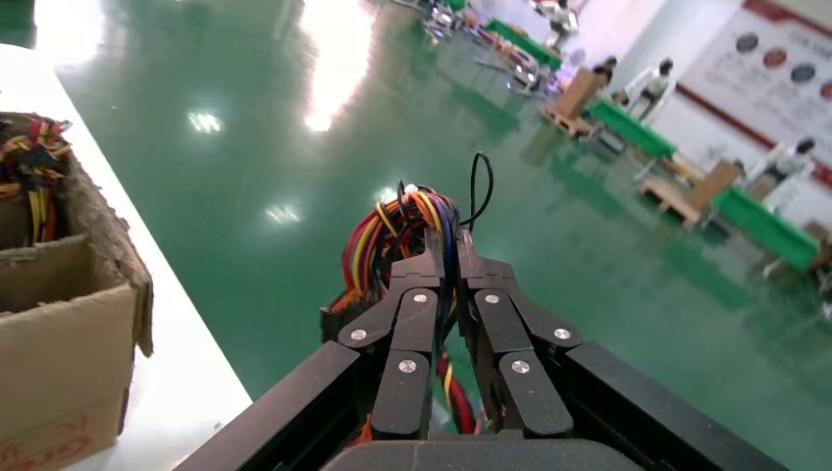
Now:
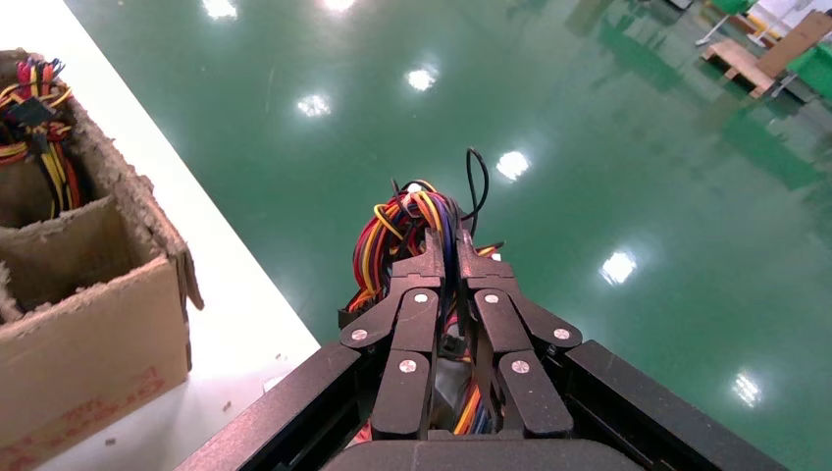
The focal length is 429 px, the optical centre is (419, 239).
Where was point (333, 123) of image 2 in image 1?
[301, 224]
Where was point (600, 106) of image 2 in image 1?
[553, 226]
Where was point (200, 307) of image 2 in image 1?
[148, 354]
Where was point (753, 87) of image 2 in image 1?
[684, 219]
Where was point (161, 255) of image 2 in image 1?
[125, 284]
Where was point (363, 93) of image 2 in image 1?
[333, 201]
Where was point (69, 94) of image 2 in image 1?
[68, 148]
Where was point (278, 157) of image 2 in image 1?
[243, 252]
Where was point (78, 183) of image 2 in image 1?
[56, 225]
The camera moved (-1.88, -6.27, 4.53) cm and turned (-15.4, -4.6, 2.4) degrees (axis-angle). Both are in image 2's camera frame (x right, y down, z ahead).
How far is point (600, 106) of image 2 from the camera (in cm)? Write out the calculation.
Match in image 1: (553, 226)
Lens distortion: small
Without the rotation = (553, 226) rotated by (15.4, 4.6, -2.4) degrees = (596, 97)
Shift in y = 97 - 106 = -9 px, too small to triangulate
Depth ≈ 306.3 cm
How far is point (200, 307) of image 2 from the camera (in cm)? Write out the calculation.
Match in image 1: (148, 354)
Lens distortion: small
Without the rotation = (148, 354) rotated by (15.4, 4.6, -2.4) degrees = (205, 243)
Shift in y = 243 - 307 = -64 px
Pixels from centre = 243 - 239 = 4 px
Depth = (focal length · move down - pixels from centre · move ahead) / shift = (429 · (-6.27) - 4 · 4.53) / (-64) = (-2689.83 - 18.12) / (-64) = -2707.95 / (-64) = 42.3 cm
